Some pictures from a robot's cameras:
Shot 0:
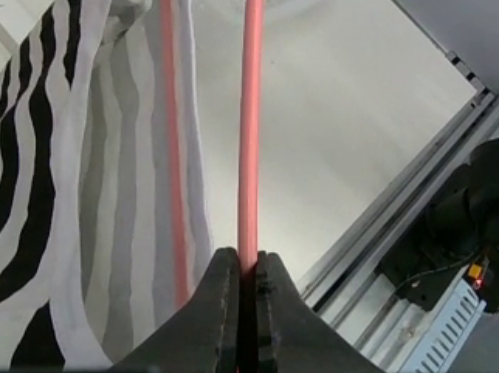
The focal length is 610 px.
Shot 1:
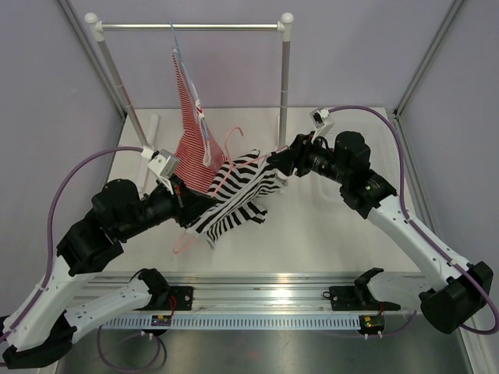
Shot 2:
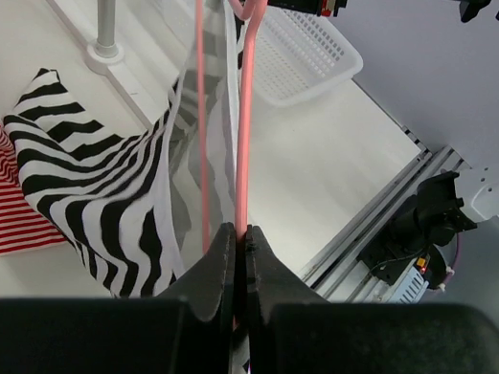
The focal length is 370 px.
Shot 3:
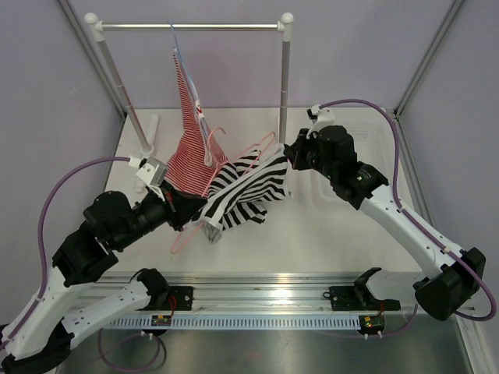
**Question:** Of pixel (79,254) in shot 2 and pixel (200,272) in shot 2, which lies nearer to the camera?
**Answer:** pixel (200,272) in shot 2

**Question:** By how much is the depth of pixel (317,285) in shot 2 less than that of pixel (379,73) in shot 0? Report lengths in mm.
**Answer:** 183 mm

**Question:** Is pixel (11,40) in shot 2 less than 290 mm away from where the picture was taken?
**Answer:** no

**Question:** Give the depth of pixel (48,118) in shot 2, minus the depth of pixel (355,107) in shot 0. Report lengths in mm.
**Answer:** -179 mm

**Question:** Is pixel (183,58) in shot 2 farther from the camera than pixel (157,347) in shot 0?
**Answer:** yes

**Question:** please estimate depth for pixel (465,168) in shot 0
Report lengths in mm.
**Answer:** 676 mm

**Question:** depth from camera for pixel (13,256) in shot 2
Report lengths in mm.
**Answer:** 426 mm

